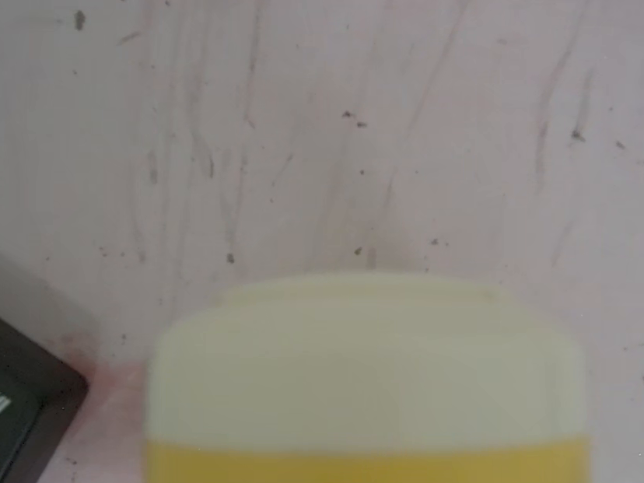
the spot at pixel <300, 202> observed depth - 13.3 cm
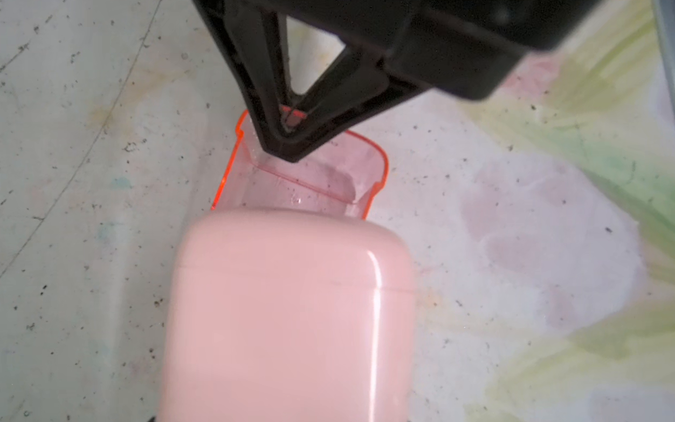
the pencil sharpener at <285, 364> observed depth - 7.0 cm
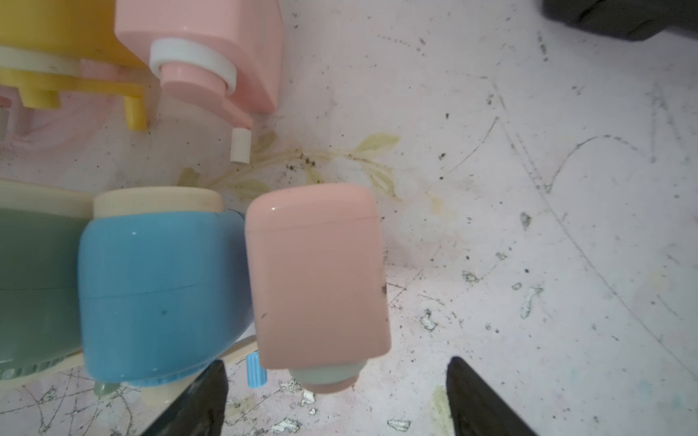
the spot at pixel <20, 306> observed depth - 9.7 cm
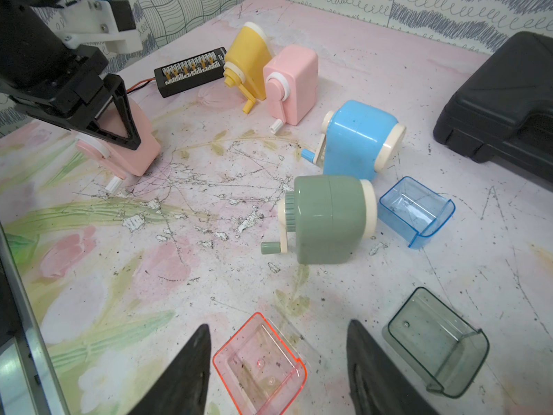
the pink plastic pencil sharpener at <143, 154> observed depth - 30.7 cm
